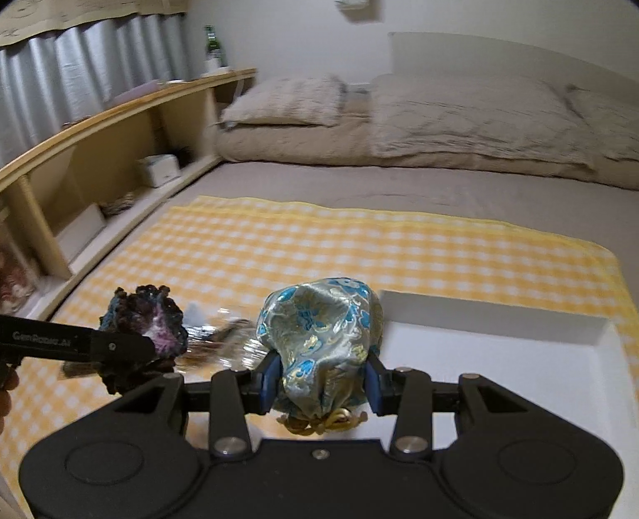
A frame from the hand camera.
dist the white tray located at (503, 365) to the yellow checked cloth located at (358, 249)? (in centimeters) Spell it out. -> Thirty centimetres
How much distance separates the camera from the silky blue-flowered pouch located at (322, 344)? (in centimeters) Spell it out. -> Twelve centimetres
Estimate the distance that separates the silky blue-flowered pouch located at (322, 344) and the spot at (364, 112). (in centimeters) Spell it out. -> Ninety-two centimetres
